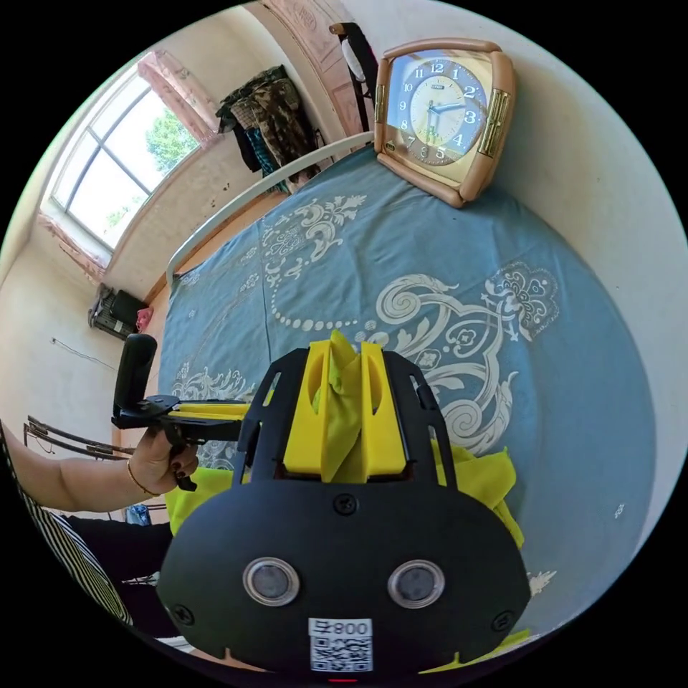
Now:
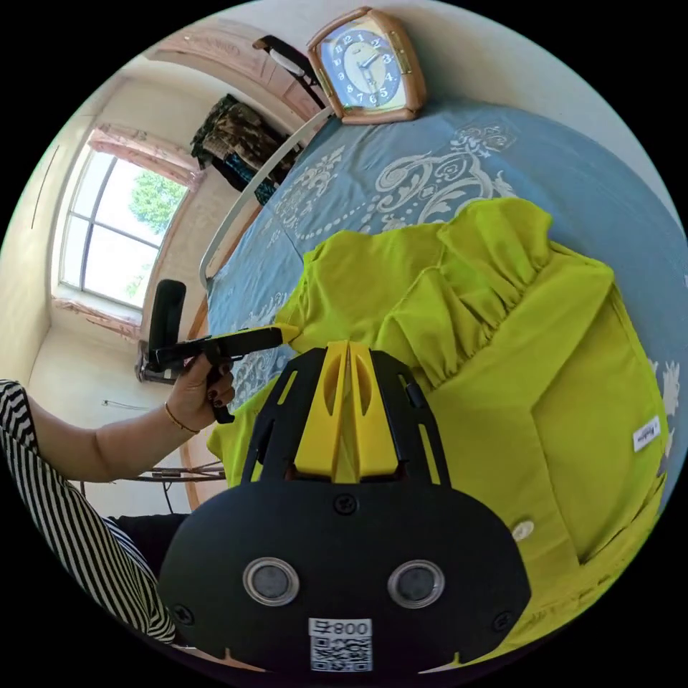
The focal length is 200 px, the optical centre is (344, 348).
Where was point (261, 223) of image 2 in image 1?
[244, 245]
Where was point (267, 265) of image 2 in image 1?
[234, 319]
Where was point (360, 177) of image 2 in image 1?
[364, 270]
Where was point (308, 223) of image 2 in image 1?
[289, 298]
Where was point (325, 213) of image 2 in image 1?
[311, 299]
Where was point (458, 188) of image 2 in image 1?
[459, 375]
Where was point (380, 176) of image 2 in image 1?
[387, 289]
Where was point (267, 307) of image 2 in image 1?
[223, 378]
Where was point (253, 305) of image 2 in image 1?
[209, 360]
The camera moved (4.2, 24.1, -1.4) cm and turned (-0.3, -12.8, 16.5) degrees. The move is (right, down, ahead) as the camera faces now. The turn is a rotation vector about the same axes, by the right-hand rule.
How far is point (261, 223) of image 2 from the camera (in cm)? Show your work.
In image 1: (244, 245)
Lens distortion: too large to triangulate
Depth by eye ≈ 69.7 cm
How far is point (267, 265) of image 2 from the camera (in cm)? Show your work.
In image 1: (234, 319)
Lens distortion: too large to triangulate
Depth by eye ≈ 55.0 cm
